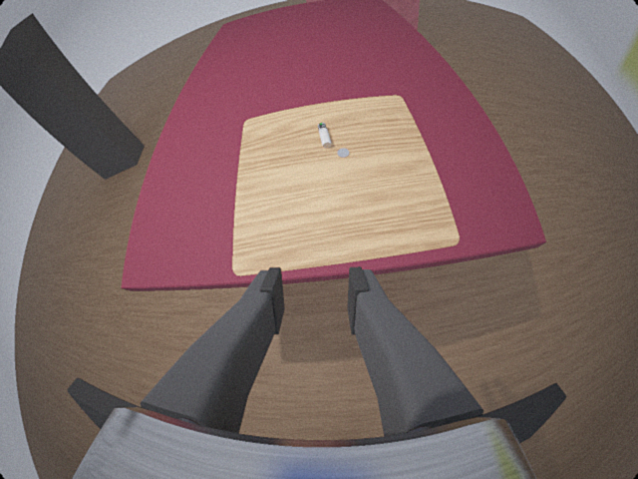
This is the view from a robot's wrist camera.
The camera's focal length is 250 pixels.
What's the depth of the battery @ [324, 135] in this frame (centimetres)? Use a full sentence. -> The distance from the camera to the battery @ [324, 135] comes out to 37.0 centimeters.
Distance from camera to the coin @ [343, 153]: does it exceed 70 centimeters? Return a boolean. -> false
Depth comparison between the point at [92, 220] and the point at [478, 115]: which is farther? Answer in a sentence. -> Between the point at [92, 220] and the point at [478, 115], the object deeper in the scene is the point at [92, 220].
The point at [519, 108]: how much farther than the point at [369, 211] (centimetres)? Answer in a sentence. -> Taking the point at [369, 211] as the reference, the point at [519, 108] is farther away by 92.0 centimeters.
Can you estimate how far the battery @ [324, 135] is from the coin @ [343, 153] (centimetres)? Answer in a sentence. -> The vector from the coin @ [343, 153] to the battery @ [324, 135] has a length of 4.4 centimeters.
Would the point at [87, 247] be more than 60 centimeters from the camera in this shot? Return a boolean. -> true
how far away is the point at [519, 108] from the point at [369, 211]
[centimetres] Answer in a sentence. -> A straight line from the point at [369, 211] to the point at [519, 108] would be 199.1 centimeters long.
How much extra depth does the point at [518, 72] have over the point at [269, 161] (centimetres)? Answer in a sentence. -> Relative to the camera, the point at [518, 72] is deeper than the point at [269, 161] by 103.7 centimeters.
